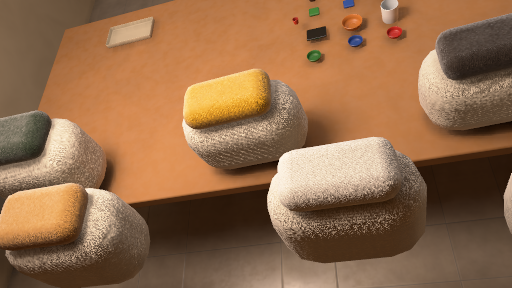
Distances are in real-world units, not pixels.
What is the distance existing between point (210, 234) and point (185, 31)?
1228 mm

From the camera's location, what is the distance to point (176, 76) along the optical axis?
2387 mm

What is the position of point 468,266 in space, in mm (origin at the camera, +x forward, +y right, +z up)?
(2196, 1054, -608)

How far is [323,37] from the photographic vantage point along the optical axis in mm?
2182

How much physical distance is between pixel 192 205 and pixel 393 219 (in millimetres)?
1837

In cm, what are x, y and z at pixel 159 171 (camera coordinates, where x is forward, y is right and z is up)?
(206.8, -45.1, -12.8)

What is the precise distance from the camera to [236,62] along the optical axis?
230.6cm

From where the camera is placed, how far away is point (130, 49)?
8.657 ft

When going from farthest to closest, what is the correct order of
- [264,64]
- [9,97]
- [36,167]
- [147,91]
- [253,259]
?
[9,97]
[253,259]
[147,91]
[264,64]
[36,167]

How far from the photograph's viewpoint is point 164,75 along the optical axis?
2.42 meters

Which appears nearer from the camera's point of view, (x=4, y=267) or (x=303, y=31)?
(x=303, y=31)

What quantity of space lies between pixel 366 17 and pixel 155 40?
3.986 feet

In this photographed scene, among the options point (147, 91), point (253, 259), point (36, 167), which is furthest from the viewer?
point (253, 259)

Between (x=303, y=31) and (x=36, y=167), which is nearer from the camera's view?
(x=36, y=167)

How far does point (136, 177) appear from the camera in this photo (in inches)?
82.30

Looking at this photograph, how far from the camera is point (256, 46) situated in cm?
232.6

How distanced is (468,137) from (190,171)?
1167mm

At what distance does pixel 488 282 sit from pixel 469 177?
0.57 m

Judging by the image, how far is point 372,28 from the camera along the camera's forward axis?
2.15 meters

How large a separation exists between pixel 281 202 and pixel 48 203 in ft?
2.65

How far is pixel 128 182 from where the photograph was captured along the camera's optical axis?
6.852 ft

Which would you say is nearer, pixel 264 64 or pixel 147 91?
pixel 264 64

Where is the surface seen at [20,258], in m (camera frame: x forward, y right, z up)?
(1.553, -0.826, -0.402)
